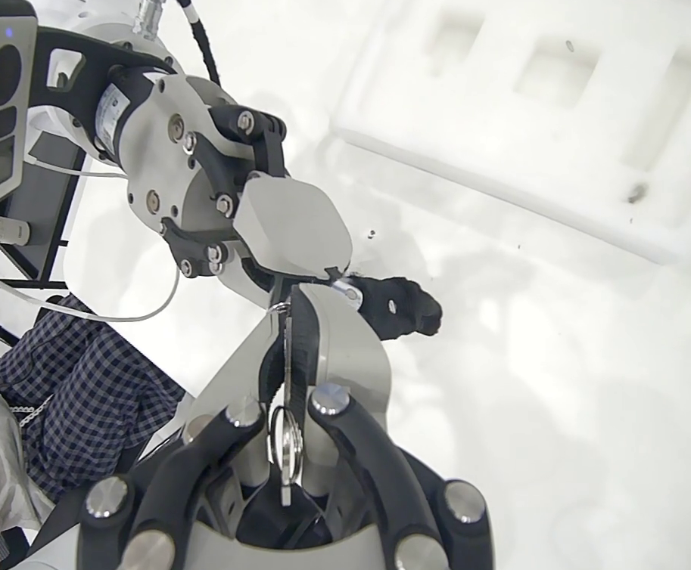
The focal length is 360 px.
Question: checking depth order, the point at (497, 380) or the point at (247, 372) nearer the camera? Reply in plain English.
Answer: Between the point at (497, 380) and the point at (247, 372), the lens is nearest to the point at (247, 372).

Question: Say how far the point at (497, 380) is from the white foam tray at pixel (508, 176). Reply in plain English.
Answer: Measured point to point, the point at (497, 380) and the white foam tray at pixel (508, 176) are 180 millimetres apart.

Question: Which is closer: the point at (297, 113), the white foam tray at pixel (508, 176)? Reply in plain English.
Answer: Of the point at (297, 113) and the white foam tray at pixel (508, 176), the camera is closer to the white foam tray at pixel (508, 176).

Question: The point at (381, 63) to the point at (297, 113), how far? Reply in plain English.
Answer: The distance of the point at (381, 63) from the point at (297, 113) is about 111 millimetres.

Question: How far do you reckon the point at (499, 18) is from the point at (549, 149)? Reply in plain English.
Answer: A string stretched from the point at (499, 18) to the point at (549, 149) would measure 124 millimetres.

